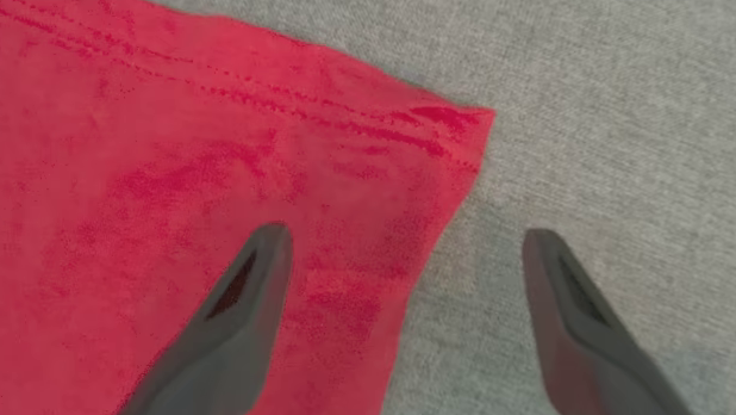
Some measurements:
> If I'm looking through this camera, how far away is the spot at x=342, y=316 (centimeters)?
That's 14.7 cm.
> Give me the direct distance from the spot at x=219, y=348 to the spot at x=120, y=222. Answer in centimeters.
8.2 cm
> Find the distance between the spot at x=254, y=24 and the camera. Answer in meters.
Around 0.149 m.
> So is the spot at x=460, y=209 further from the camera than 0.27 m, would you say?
No.
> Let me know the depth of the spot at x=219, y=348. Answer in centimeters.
Its depth is about 7.7 cm.
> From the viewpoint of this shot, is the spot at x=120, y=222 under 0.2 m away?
Yes.
